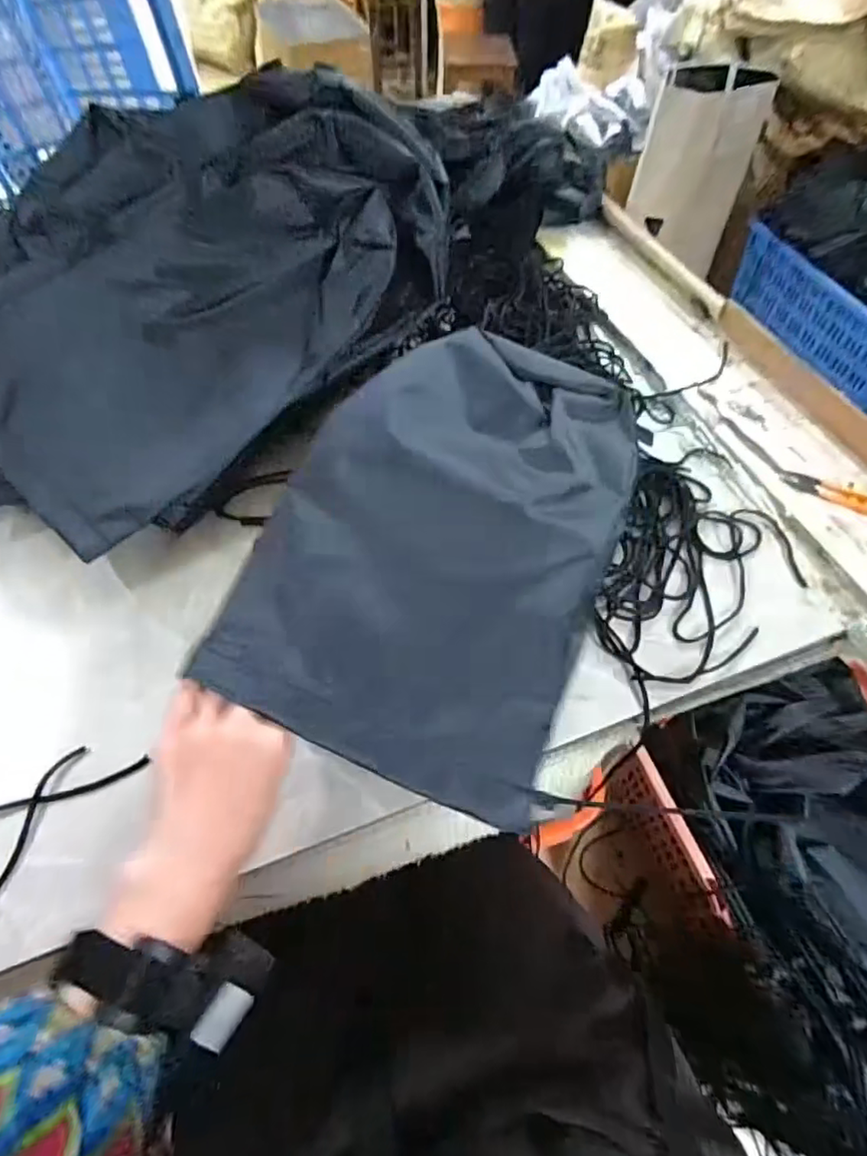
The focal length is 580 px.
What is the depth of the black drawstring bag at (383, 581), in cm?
44.2
